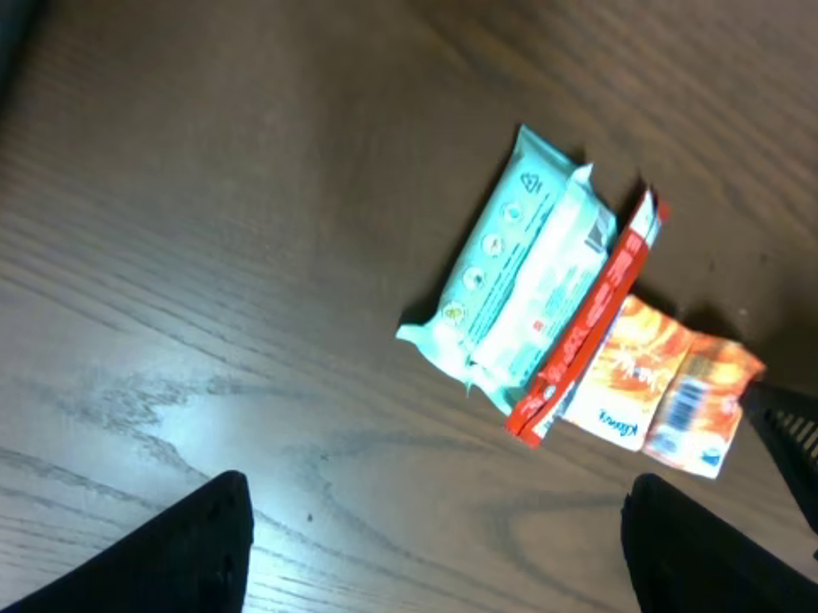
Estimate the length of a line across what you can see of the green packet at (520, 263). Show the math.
Actual size ≈ 12.7 cm
Opposite edges: (452, 376), (580, 165)
Size in the image = √((580 - 452)² + (376 - 165)²) = 247 px
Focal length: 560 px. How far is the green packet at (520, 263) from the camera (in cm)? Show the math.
Distance = focal length · actual size / size in the image = 560 · 12.7 / 247 = 28.8 cm
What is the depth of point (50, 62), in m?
0.233
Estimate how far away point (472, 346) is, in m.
0.272
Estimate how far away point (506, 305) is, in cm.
27.3
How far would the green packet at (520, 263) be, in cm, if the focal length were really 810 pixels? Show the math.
Distance = focal length · actual size / size in the image = 810 · 12.7 / 247 = 41.6 cm
